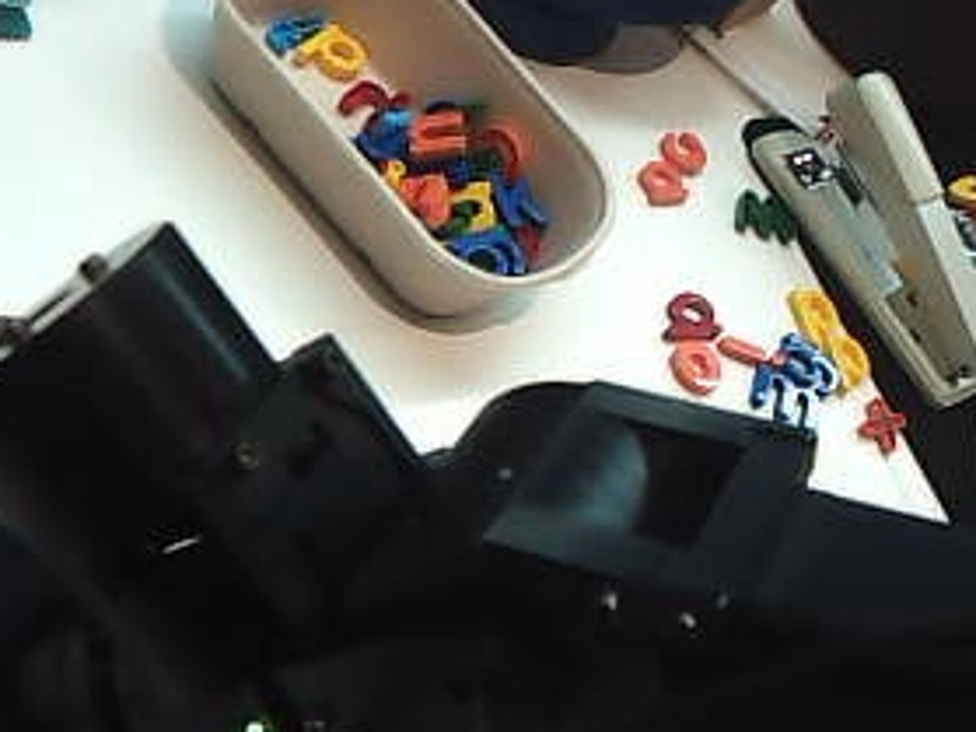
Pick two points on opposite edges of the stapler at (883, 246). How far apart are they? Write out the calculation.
True size ≈ 13.7 cm
Endpoints: (837, 149), (958, 405)
Size in the image = √((958 - 837)² + (405 - 149)²) = 283 px
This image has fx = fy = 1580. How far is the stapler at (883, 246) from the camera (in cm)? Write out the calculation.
Depth = focal length · true size / size in the image = 1580 · 13.7 / 283 = 76.5 cm
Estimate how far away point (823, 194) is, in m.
0.775
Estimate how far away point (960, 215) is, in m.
0.825
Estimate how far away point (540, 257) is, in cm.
65.1
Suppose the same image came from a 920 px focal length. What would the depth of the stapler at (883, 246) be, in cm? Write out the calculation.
Depth = focal length · true size / size in the image = 920 · 13.7 / 283 = 44.5 cm
